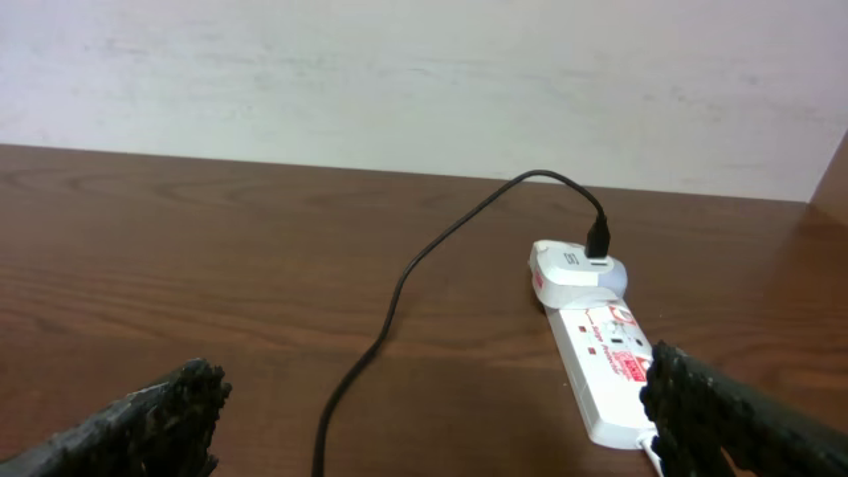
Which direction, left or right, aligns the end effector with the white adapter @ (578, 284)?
Right, I think.
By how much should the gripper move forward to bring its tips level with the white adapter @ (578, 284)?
The white adapter @ (578, 284) is 21.5 centimeters ahead.
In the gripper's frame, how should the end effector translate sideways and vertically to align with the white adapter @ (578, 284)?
Move 12.0 centimeters to the right and 9.9 centimeters down.
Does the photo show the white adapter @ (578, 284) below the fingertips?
No.
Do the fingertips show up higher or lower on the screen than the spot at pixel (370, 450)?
The fingertips are higher in the camera image.
